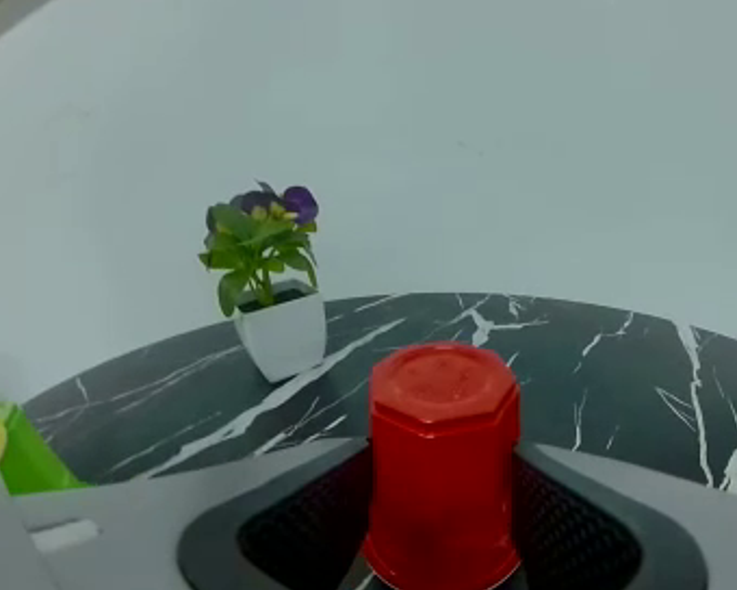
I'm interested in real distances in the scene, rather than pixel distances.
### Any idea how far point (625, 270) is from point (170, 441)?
The distance separating point (625, 270) and point (170, 441) is roughly 63.8 cm.

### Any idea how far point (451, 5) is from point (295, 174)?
The distance separating point (451, 5) and point (295, 174) is roughly 32.4 cm.

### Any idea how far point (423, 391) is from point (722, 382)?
The distance separating point (423, 391) and point (722, 382) is roughly 26.4 cm.

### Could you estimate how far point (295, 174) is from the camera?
From the viewpoint of this photo, point (295, 174) is 45.2 cm away.

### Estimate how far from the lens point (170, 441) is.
The estimated depth of point (170, 441) from the camera is 21.6 cm.

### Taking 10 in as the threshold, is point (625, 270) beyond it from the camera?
yes

